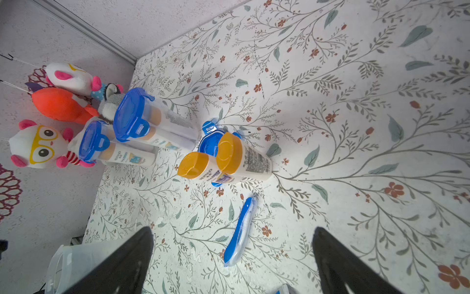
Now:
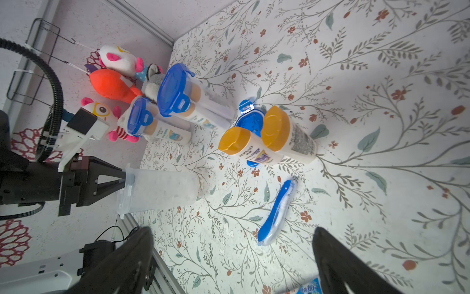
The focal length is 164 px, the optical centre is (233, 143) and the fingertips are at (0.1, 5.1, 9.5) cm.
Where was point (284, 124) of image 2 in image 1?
[236, 149]
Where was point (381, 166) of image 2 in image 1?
[322, 179]
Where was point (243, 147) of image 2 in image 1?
[202, 171]
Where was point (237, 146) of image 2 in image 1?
[196, 170]
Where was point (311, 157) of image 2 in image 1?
[267, 174]
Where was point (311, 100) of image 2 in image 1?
[265, 121]
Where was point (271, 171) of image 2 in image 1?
[234, 189]
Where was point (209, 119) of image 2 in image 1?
[171, 141]
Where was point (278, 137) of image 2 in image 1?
[231, 162]
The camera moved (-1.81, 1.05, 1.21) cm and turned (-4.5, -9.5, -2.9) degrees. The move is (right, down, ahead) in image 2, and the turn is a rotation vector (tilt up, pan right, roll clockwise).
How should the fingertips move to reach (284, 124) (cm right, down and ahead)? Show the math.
Same point in image 1: (236, 149)
Lens distortion: small
With the camera's turn undone = (236, 149) rotated by (4.5, 9.5, 2.9) degrees = (264, 137)
Parallax in x = 264 − 284 = -20 px
Pixels from centre = 264 − 233 = 31 px
Depth = (focal length × move right − pixels from centre × move ahead) / parallax = (164 × (-1.81) − 31 × 1.21) / (-20) = (-296.84 − 37.51) / (-20) = -334.35 / (-20) = 16.7 cm
Right of the camera ≈ 5.3 cm
Down from the camera ≈ -1.8 cm
Offset = (right, down, depth) − fingertips = (5.3, -1.8, 16.7) − (0.1, 5.1, 9.5) = (5.2, -6.9, 7.2) cm
Would closing now pinch that exact spot? no
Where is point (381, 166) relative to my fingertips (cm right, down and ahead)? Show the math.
Same point in image 1: (322, 179)
Lens distortion: small
With the camera's turn undone = (322, 179) rotated by (4.5, 9.5, 2.9) degrees = (357, 175)
Parallax in x = 357 − 381 = -24 px
Pixels from centre = 357 − 233 = 124 px
Depth = (focal length × move right − pixels from centre × move ahead) / parallax = (164 × (-1.81) − 124 × 1.21) / (-24) = (-296.84 − 150.04) / (-24) = -446.88 / (-24) = 18.6 cm
Right of the camera ≈ 16.8 cm
Down from the camera ≈ 2.4 cm
Offset = (right, down, depth) − fingertips = (16.8, 2.4, 18.6) − (0.1, 5.1, 9.5) = (16.7, -2.7, 9.1) cm
Would closing now pinch that exact spot? no
